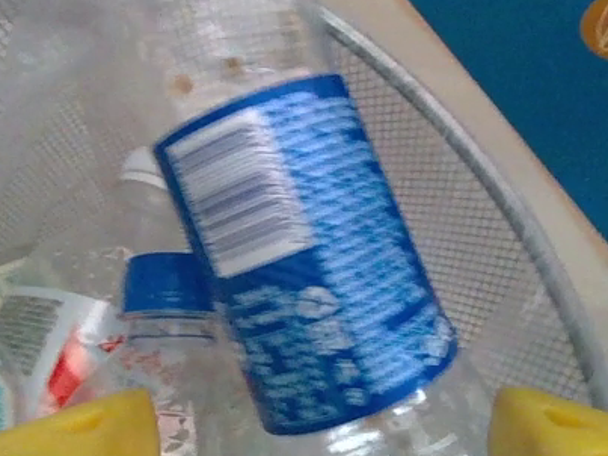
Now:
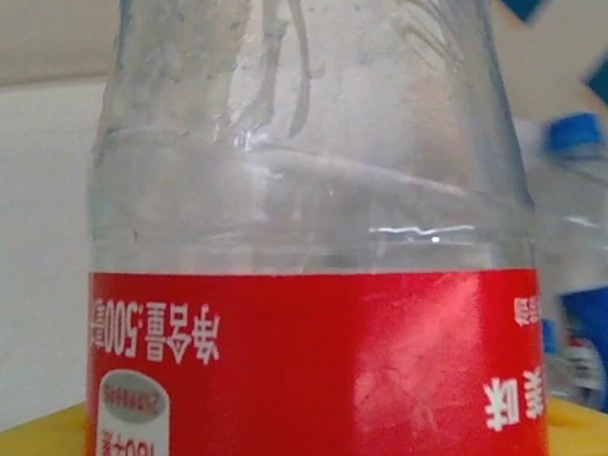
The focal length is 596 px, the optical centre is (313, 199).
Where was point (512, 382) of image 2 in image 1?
moved
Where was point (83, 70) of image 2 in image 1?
out of view
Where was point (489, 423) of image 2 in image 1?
moved
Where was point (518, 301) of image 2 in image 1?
moved
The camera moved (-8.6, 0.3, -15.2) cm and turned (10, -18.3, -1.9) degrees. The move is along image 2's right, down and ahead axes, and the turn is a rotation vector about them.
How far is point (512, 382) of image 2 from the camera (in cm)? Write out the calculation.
In image 1: it moved, so can't triangulate
Depth by eye ≈ 6.4 cm
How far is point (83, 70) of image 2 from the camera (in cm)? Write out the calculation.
In image 1: out of view, so can't triangulate
Depth by eye ≈ 66.3 cm
